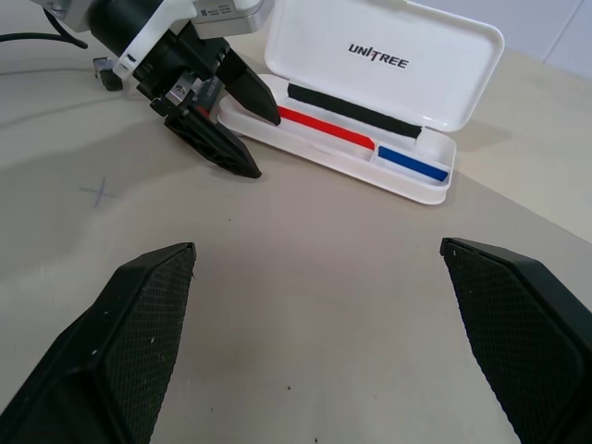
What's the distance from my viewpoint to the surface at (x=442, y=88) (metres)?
Around 0.311 m.
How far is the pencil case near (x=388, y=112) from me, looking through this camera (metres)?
Around 0.337 m.
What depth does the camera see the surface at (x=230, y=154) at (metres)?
Around 0.264 m.
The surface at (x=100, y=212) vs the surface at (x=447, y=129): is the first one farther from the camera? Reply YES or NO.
NO.
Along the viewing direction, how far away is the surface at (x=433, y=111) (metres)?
Around 0.324 m.
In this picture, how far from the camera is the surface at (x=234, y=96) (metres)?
Around 0.304 m.
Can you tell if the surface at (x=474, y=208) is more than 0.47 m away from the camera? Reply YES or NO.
NO.
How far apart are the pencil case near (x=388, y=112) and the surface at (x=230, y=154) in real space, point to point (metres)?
Around 0.162 m.
